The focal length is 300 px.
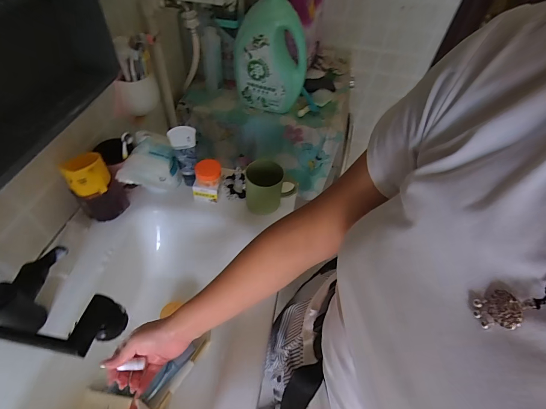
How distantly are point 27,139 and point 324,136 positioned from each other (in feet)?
2.446

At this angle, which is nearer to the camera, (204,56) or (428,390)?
(428,390)

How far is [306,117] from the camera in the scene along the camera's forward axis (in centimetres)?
96.7

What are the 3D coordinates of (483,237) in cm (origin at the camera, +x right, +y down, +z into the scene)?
(11.7, 1.8, 17.2)

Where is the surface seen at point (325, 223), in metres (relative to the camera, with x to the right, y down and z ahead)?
(0.061, 0.022, 0.351)

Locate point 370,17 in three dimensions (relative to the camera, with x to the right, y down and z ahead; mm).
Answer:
(395, -767, 1206)

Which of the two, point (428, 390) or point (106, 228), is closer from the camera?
point (428, 390)

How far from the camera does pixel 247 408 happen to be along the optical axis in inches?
18.78

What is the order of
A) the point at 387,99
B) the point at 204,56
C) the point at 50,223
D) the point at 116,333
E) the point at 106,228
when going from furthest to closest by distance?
the point at 387,99 → the point at 204,56 → the point at 106,228 → the point at 50,223 → the point at 116,333

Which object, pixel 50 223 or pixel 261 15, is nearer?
pixel 50 223

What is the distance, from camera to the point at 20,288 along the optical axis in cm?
47.1

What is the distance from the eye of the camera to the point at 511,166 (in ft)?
0.562

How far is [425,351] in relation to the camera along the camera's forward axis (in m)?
0.185

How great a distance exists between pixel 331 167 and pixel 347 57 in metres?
0.579

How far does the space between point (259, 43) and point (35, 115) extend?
1.924 feet

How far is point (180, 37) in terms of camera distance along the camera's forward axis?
2.893 feet

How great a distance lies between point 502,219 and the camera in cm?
16.5

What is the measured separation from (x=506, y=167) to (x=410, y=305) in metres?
0.101

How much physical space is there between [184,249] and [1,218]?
13.36 inches

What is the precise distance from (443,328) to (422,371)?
1.10 inches

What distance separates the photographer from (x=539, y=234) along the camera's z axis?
0.506ft

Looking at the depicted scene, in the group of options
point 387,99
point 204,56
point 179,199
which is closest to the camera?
point 179,199

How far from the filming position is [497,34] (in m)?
0.195
